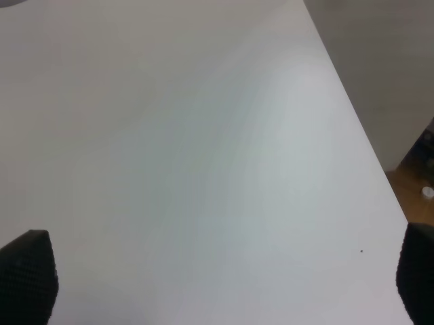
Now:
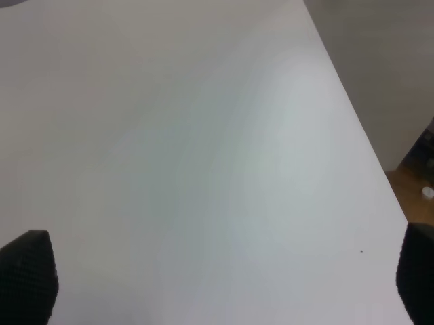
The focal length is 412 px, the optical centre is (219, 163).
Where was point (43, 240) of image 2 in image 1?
on the gripper
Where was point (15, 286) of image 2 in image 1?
on the gripper
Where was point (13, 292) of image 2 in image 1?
on the gripper
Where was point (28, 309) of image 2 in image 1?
on the gripper
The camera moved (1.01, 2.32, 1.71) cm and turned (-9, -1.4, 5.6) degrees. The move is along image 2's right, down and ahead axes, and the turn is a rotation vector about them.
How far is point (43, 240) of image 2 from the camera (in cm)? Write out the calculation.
Match in image 1: it moves with the camera, so can't triangulate
Depth ≈ 11.2 cm
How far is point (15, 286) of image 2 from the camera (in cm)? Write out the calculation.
Match in image 1: it moves with the camera, so can't triangulate
Depth ≈ 9.7 cm
